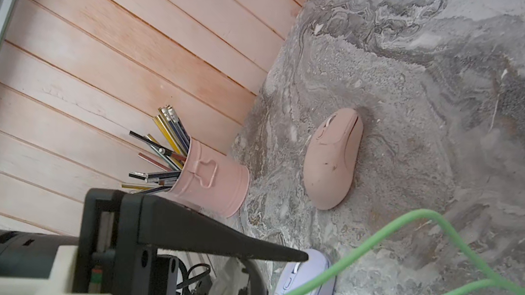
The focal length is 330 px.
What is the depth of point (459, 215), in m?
0.247
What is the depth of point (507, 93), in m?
0.249
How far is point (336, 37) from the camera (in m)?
0.474
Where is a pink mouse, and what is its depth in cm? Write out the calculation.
Position in the image: (334, 159)
Opposite edges: (320, 209), (341, 108)
Span in pixels = sqrt((341 - 320)^2 + (209 - 108)^2) = 103 px
True span ≈ 10.8 cm
Depth = focal length * true span / span in pixels = 330 * 10.8 / 103 = 34.6 cm
